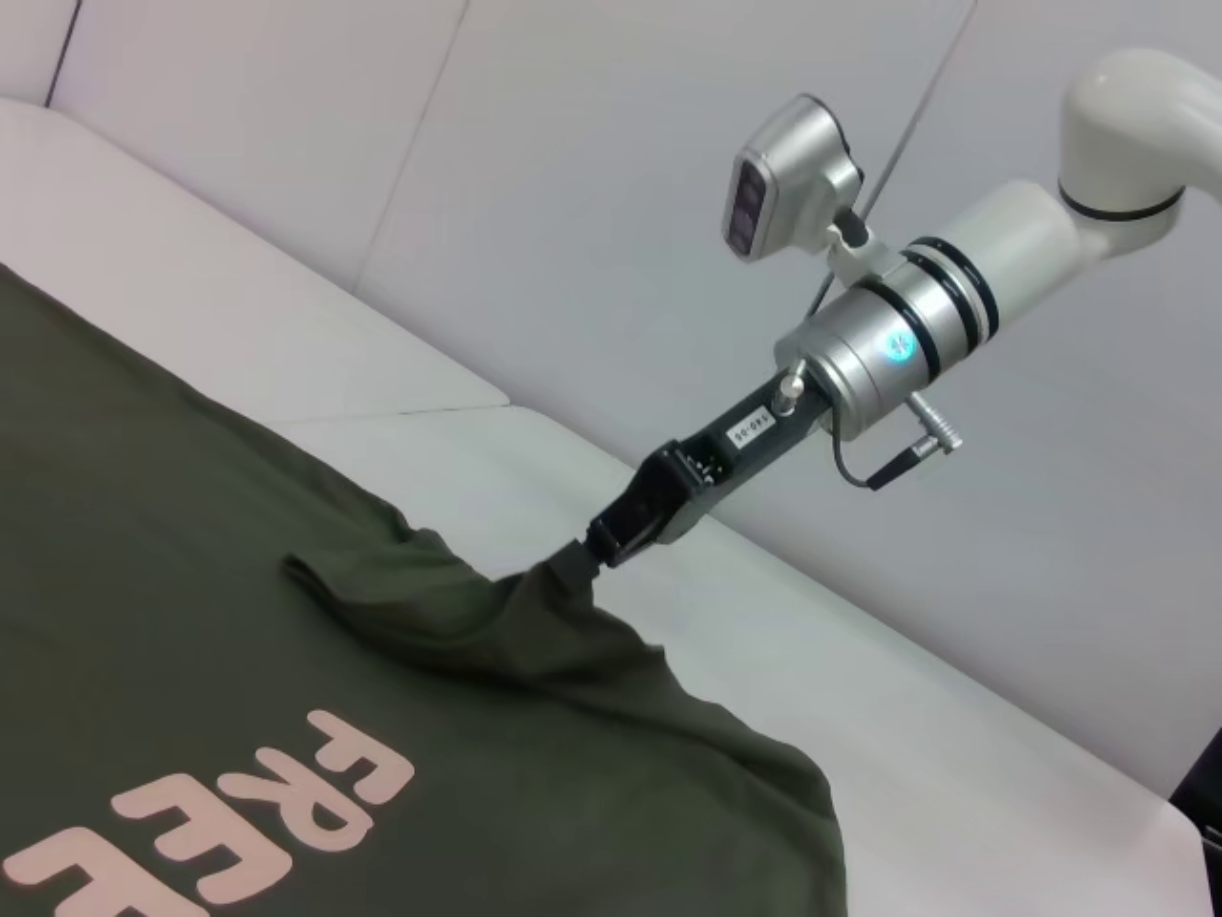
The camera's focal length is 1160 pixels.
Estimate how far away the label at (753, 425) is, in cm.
53.2
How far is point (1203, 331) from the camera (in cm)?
77.5
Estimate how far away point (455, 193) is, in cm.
99.0
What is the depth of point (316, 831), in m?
0.385
